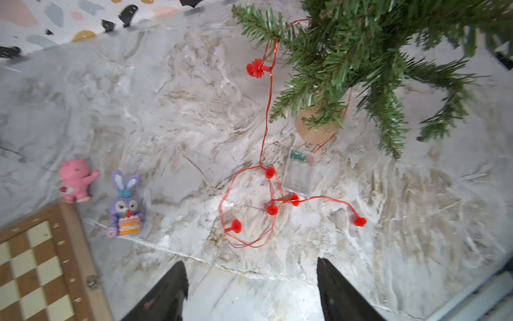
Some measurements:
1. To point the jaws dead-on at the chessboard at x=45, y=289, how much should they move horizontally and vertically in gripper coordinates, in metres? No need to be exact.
Left 0.27 metres / down 0.15 metres.
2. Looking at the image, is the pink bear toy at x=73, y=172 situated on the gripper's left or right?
Left.
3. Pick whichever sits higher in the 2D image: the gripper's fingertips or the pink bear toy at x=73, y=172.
The pink bear toy at x=73, y=172.
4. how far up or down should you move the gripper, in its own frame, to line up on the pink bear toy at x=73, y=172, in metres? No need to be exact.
Down 0.04 metres.
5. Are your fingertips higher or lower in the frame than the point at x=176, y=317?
Higher.
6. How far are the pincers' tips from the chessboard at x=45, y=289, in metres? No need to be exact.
0.32 metres.
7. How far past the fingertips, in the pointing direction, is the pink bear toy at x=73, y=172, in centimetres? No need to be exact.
19 centimetres.
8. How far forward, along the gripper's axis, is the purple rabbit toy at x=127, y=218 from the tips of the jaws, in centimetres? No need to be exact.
14 centimetres.
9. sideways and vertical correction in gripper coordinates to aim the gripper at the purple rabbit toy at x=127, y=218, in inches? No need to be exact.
Left 7 inches / down 4 inches.
